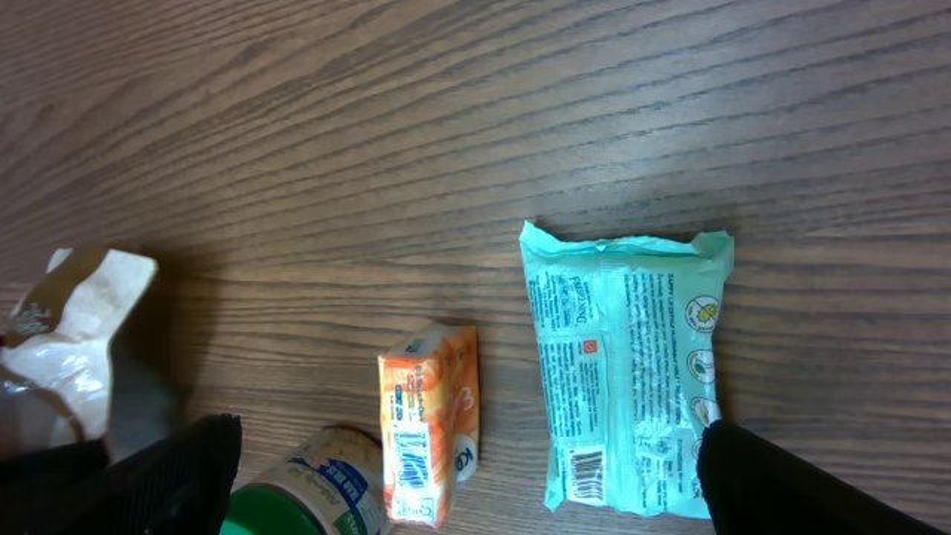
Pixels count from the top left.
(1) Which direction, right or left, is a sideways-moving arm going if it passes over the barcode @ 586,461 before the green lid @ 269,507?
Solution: Left.
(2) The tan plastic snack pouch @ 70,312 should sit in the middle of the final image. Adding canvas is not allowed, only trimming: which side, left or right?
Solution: Right.
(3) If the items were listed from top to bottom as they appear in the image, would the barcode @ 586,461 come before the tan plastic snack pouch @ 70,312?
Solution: No.
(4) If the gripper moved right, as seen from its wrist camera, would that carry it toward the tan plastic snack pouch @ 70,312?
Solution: No.
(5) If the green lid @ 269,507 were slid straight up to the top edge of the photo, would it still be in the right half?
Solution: No.
